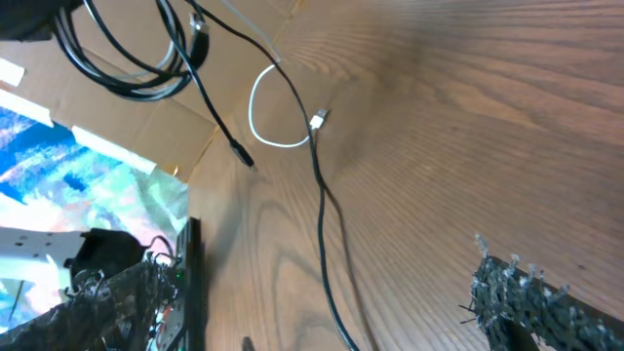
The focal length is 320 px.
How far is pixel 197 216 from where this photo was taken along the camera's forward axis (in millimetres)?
705

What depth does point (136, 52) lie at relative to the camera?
842 mm

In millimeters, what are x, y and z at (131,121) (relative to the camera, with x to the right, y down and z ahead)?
(-510, -150, 901)

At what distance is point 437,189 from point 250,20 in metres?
0.842

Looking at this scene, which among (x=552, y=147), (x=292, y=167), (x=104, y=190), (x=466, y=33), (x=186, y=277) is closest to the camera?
(x=552, y=147)

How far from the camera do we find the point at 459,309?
0.581 feet

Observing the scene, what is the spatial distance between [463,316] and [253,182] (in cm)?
40.3

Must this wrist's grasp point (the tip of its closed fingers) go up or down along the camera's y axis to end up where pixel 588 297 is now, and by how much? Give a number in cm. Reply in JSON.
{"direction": "down", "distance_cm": 2.0}

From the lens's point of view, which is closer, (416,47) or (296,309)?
(296,309)

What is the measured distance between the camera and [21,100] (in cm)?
80.4

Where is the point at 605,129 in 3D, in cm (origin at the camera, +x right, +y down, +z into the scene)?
(15.4, -2.3, 16.2)

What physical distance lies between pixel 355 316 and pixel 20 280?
0.412 meters

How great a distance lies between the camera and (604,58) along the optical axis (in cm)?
17.9

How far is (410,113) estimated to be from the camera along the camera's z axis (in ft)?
0.953

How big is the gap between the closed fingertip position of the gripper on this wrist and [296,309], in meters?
0.214

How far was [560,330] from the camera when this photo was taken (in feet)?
0.199

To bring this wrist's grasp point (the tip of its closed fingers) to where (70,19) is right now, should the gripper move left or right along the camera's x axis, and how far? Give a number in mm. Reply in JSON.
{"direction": "left", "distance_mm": 186}

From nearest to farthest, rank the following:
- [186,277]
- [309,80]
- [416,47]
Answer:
1. [416,47]
2. [186,277]
3. [309,80]

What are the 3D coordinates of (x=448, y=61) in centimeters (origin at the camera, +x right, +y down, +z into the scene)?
(12.5, -10.1, 28.3)

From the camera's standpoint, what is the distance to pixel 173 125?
94.0 centimetres

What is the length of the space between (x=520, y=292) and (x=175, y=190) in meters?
1.062

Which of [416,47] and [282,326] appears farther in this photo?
[416,47]

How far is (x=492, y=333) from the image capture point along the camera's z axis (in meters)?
0.080

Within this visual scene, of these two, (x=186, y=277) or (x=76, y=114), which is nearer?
(x=186, y=277)

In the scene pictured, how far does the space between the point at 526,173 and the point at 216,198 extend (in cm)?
57.3

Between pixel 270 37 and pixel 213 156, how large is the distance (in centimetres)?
38.7

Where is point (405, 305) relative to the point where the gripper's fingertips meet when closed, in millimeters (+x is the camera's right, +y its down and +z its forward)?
(63, 51, 110)
